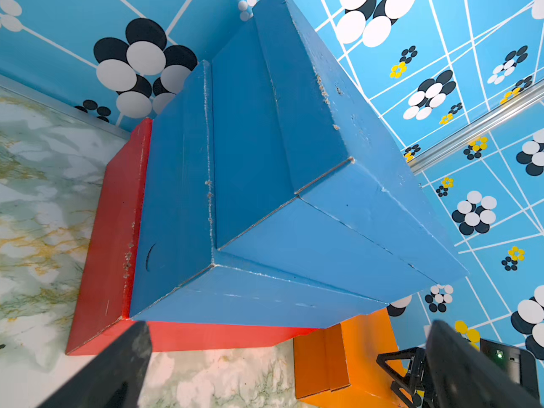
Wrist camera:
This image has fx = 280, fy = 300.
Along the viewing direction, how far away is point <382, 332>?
Around 654 millimetres.
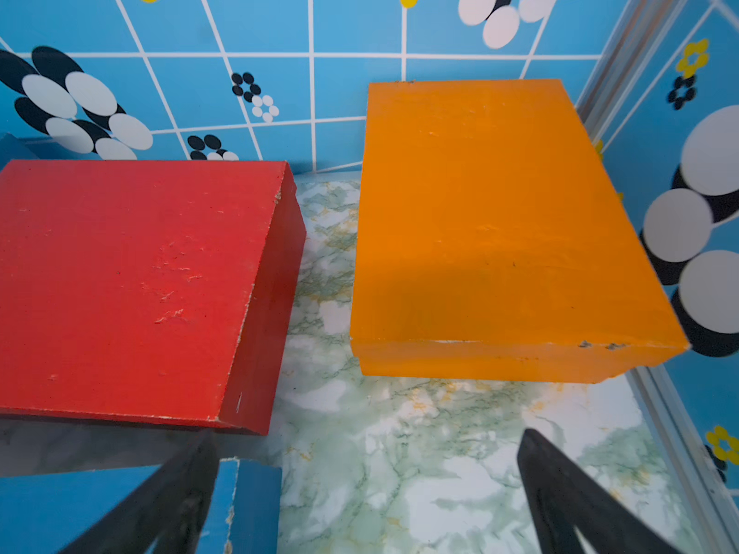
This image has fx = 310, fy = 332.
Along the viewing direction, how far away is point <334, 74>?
Around 401 millimetres.
